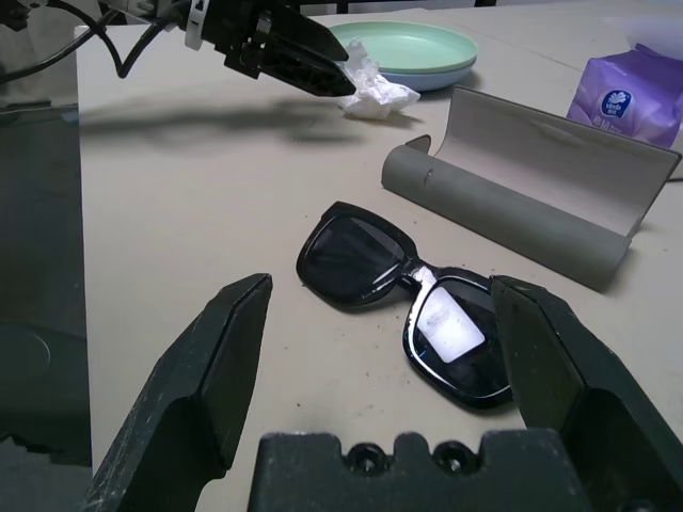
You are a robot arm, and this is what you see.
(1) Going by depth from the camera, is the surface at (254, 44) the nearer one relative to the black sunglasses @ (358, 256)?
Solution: no
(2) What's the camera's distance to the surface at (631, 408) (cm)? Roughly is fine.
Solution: The surface at (631, 408) sits about 7 cm away.
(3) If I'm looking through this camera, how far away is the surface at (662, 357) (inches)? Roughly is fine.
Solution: That's 7 in.
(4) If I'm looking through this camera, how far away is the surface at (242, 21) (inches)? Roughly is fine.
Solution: It's about 12 in away.
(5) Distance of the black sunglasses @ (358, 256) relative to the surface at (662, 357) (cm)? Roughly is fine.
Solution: ~15 cm
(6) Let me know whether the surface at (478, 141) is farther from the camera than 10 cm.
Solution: yes
